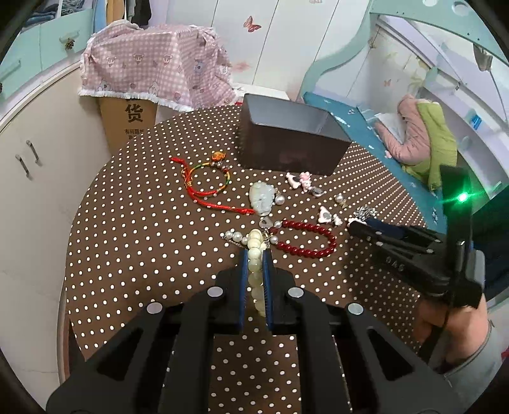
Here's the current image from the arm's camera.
- What's the depth of the thing at pixel <262, 197> in this frame? Use a full sentence.
- The thing at pixel <262, 197> is at a depth of 21.9cm.
- What's the distance from my viewpoint to the dark open box at pixel <286, 150>? Use a full sentence.
- The camera is separated from the dark open box at pixel <286, 150> by 23.3cm.
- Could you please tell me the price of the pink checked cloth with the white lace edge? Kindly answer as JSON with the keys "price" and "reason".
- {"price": null, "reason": "The photo doesn't show what the cloth cost, so I can't tell."}
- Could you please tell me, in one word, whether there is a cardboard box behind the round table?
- Yes
- How wide must the gripper open to fit around the thing at pixel <262, 197>? Use a full sentence.
- The real width of the thing at pixel <262, 197> is roughly 2.9cm.
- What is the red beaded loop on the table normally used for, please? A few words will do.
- Wearing as jewellery on the wrist
